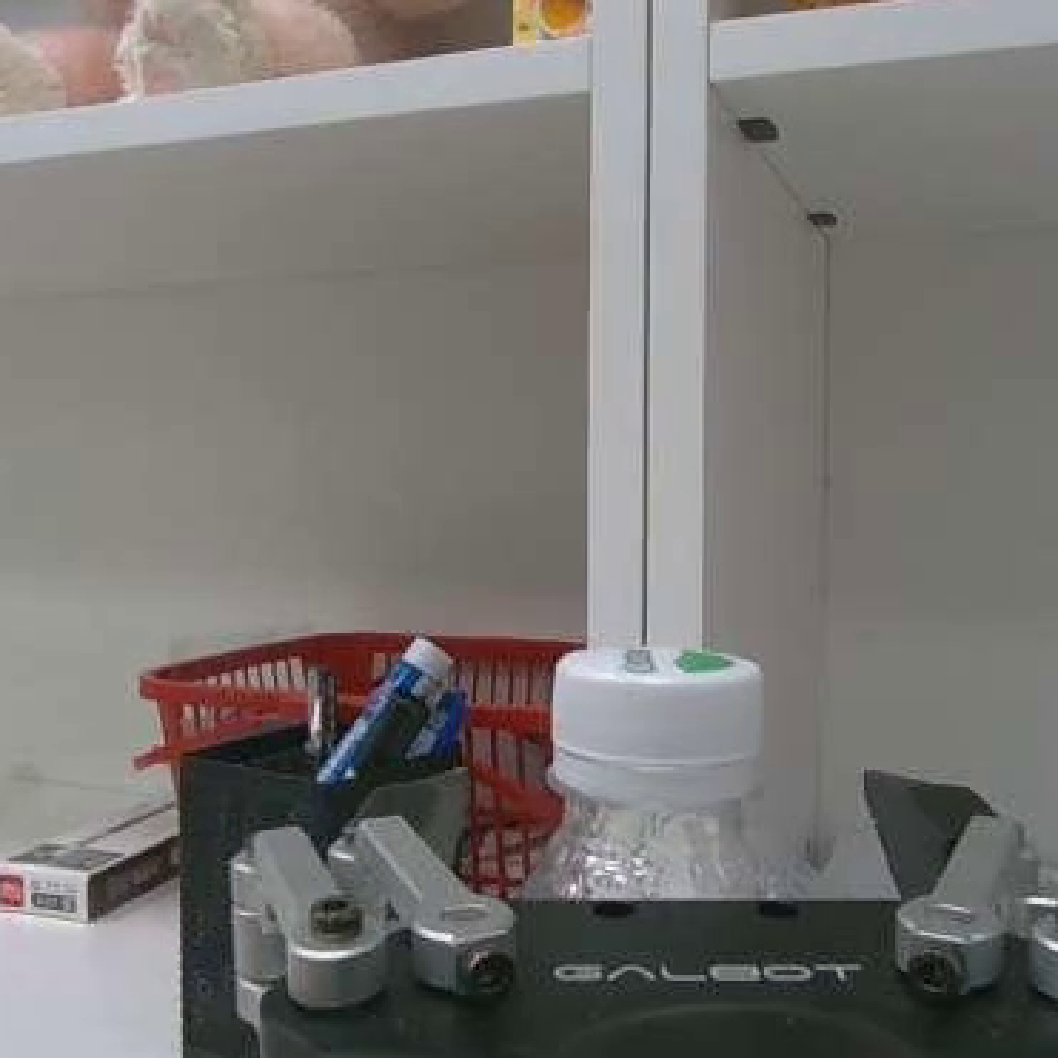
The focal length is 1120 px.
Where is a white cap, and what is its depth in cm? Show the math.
Location: (657, 725)
Endpoints: (554, 727), (759, 727)
Size in pixels = 759 - 554 = 205 px
Actual size: about 3.1 cm
Distance from the camera = focal length * actual size / size in pixels = 1120 * 3.1 / 205 = 16.9 cm
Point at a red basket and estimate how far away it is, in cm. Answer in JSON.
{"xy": [218, 697], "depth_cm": 47.4}
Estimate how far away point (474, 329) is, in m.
0.631
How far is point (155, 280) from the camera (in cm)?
67.9
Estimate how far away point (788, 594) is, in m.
0.483
